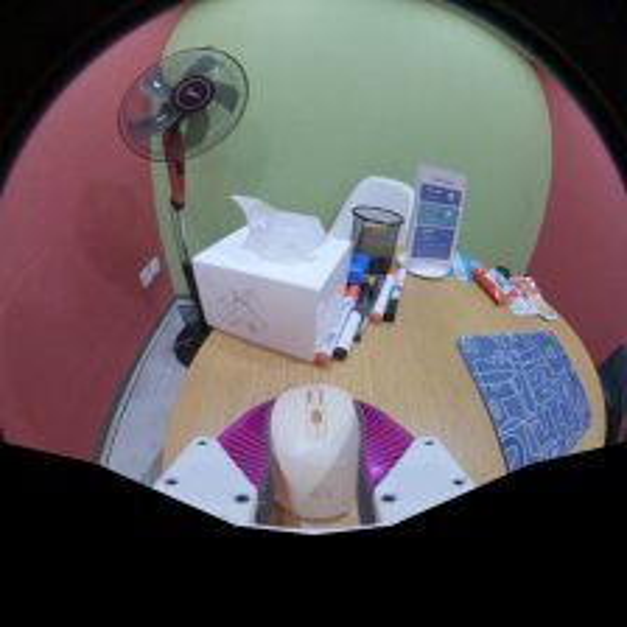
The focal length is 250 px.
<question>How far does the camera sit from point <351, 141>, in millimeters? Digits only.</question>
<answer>884</answer>
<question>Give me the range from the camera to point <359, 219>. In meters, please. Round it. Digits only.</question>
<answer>0.36</answer>
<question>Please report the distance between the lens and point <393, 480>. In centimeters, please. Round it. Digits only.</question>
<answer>7</answer>
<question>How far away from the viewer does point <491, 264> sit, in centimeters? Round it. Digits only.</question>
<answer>124</answer>
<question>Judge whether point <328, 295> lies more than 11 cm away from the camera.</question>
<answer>Yes.</answer>
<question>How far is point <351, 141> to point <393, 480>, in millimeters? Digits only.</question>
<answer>1165</answer>
